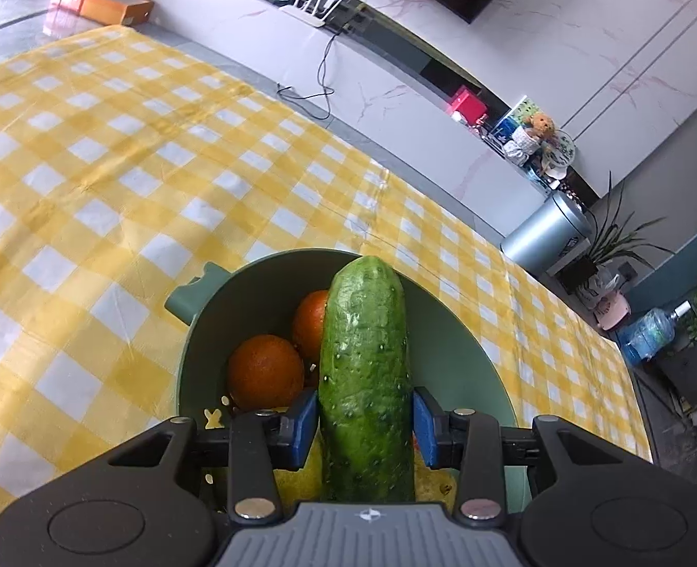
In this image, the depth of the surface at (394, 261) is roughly 39.2cm.
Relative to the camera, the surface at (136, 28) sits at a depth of 123.3cm.
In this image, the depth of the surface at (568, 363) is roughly 49.2cm.
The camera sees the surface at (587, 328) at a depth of 63.8cm.
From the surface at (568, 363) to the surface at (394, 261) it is 32.5cm.
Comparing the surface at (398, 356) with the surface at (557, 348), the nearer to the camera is the surface at (398, 356).
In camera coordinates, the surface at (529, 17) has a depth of 130.4cm.
